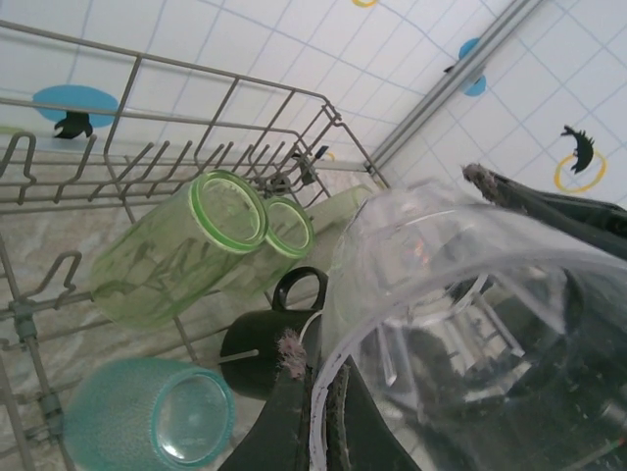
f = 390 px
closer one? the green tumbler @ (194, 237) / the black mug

The green tumbler

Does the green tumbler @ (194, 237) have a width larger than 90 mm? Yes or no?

No

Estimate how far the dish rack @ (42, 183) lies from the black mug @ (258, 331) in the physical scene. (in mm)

Roughly 271 mm

